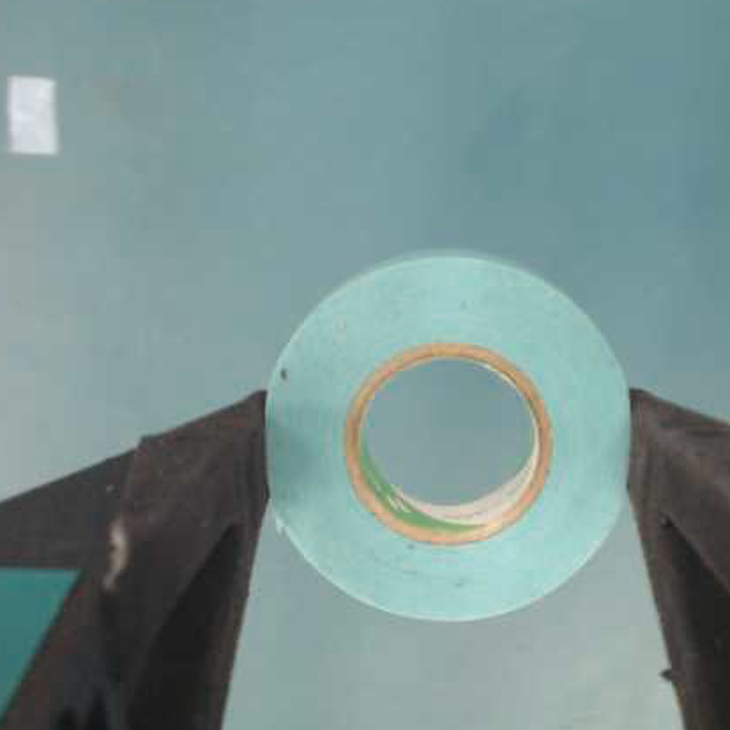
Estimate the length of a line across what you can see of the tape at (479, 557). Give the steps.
Physical size ≈ 5.1 cm
Edge pixels: (448, 255), (448, 619)
Size in the image = 619 − 255 = 364 px
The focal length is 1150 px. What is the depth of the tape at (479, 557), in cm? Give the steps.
Distance from the camera = focal length × physical size / size in the image = 1150 × 5.1 / 364 = 16.1 cm
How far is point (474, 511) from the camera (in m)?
0.168
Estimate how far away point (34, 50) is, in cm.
27.6
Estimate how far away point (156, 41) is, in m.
0.276
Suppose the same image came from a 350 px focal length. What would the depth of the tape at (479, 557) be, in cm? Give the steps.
Distance from the camera = focal length × physical size / size in the image = 350 × 5.1 / 364 = 4.9 cm
